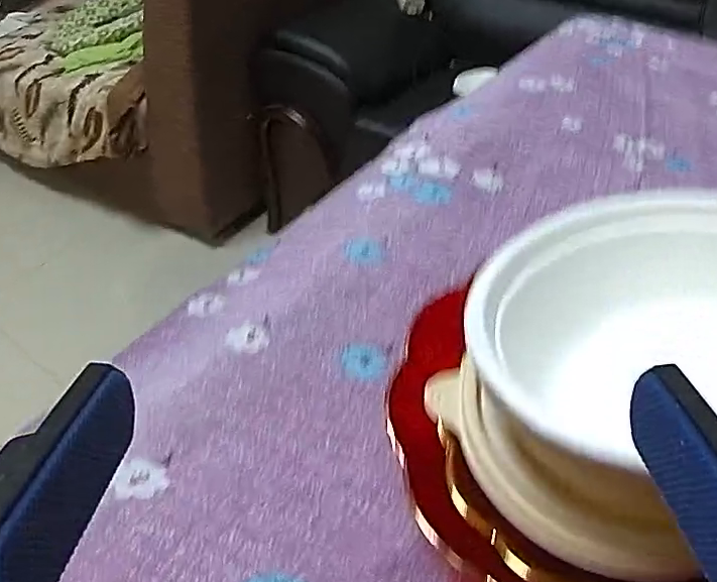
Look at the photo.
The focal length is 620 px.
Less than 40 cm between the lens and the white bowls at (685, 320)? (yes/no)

yes

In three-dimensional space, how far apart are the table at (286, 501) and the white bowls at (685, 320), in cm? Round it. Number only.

17

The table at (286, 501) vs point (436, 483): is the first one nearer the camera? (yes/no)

no

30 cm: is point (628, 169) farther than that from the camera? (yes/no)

yes

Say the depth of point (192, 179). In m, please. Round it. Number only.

1.49

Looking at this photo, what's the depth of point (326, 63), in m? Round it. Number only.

1.32

